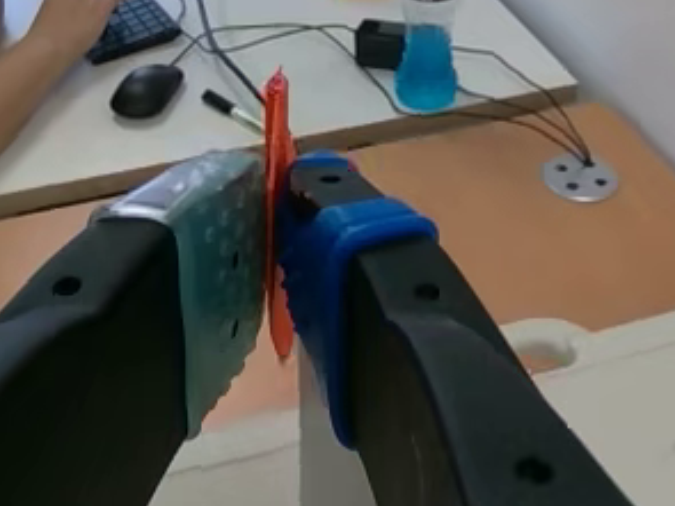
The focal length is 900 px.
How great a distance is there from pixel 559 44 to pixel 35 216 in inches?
25.23

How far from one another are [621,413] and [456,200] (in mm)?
479

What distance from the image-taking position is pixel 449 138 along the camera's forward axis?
3.168ft

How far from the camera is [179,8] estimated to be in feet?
3.803

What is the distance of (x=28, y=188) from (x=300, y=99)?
0.999ft

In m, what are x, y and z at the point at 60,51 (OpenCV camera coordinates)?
(-0.311, -0.227, 0.998)

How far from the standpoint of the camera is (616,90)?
38.87 inches

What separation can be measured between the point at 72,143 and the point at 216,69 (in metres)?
0.196

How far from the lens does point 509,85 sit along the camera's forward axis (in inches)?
39.86

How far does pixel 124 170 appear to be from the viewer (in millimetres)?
912

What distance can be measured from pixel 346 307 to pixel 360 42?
95.9 centimetres

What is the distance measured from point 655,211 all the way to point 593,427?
1.645ft

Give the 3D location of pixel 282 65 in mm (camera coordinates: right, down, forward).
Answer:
(-65, -223, 1052)

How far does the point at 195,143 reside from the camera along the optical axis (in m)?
0.943

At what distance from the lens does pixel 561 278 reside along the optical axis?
2.663ft

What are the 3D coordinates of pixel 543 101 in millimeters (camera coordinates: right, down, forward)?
(235, -173, 1006)

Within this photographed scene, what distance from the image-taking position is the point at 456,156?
0.941 m

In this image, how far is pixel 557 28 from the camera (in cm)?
107.7
